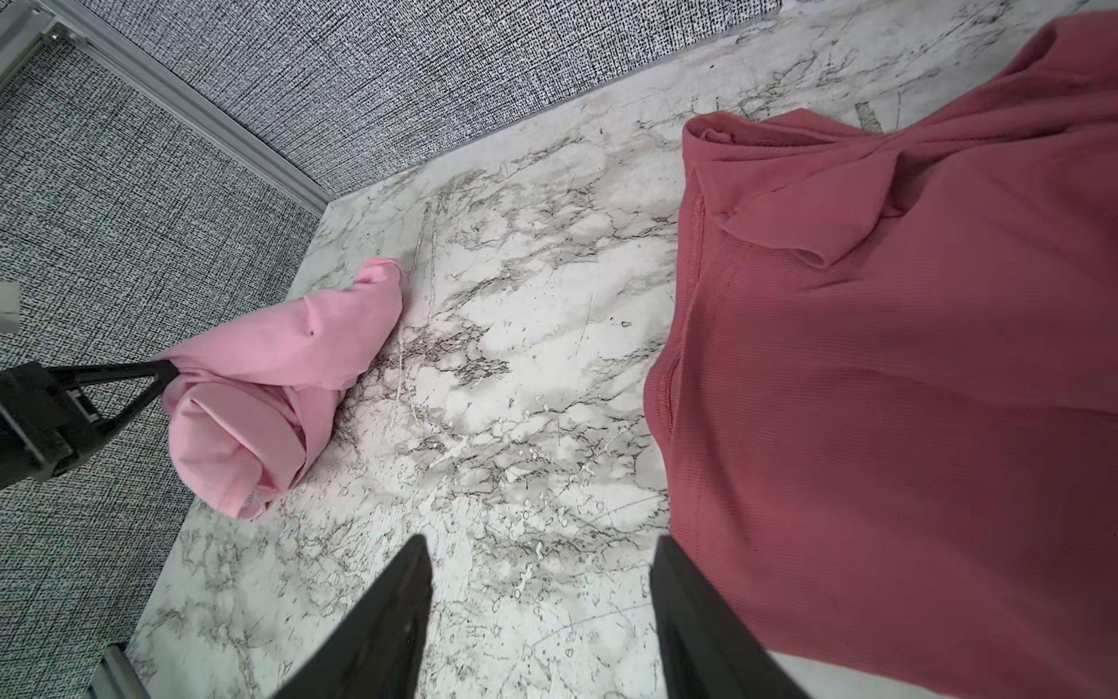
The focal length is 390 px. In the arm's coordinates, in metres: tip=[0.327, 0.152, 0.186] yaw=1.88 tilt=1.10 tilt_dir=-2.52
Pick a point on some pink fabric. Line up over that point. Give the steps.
Pink fabric: at (269, 372)
Spot straight below the gripper: (699, 574)
Gap right in the picture ≈ -0.369 m
Gap up in the picture ≈ 0.176 m
Picture right, in the arm's axes = (cos(yaw), sin(yaw)) = (cos(1.88), sin(1.88)) = (-0.304, 0.953)
Picture up, in the arm's axes = (-sin(yaw), cos(yaw)) = (-0.953, -0.304)
Move = gap right × picture right + gap up × picture up = -0.369 × (-0.304, 0.953) + 0.176 × (-0.953, -0.304) = (-0.056, -0.405) m
New position = tip + move = (0.327, 0.152) + (-0.056, -0.405) = (0.271, -0.253) m
Distance to move = √((-0.056)² + (-0.405)²) = 0.409 m
Lined up already (within 0.02 m)? 0.409 ≥ 0.02, so no
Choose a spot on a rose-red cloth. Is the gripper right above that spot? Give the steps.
Rose-red cloth: at (883, 384)
Spot straight below the gripper: (699, 574)
Gap right in the picture ≈ 0.100 m
Gap up in the picture ≈ 0.058 m
Picture right, in the arm's axes = (cos(yaw), sin(yaw)) = (cos(1.88), sin(1.88)) = (-0.304, 0.953)
Picture up, in the arm's axes = (-sin(yaw), cos(yaw)) = (-0.953, -0.304)
Move = gap right × picture right + gap up × picture up = 0.100 × (-0.304, 0.953) + 0.058 × (-0.953, -0.304) = (-0.086, 0.078) m
New position = tip + move = (0.327, 0.152) + (-0.086, 0.078) = (0.241, 0.230) m
Distance to move = √((-0.086)² + 0.078²) = 0.116 m
Lined up (within 0.02 m)? 0.116 ≥ 0.02, so no
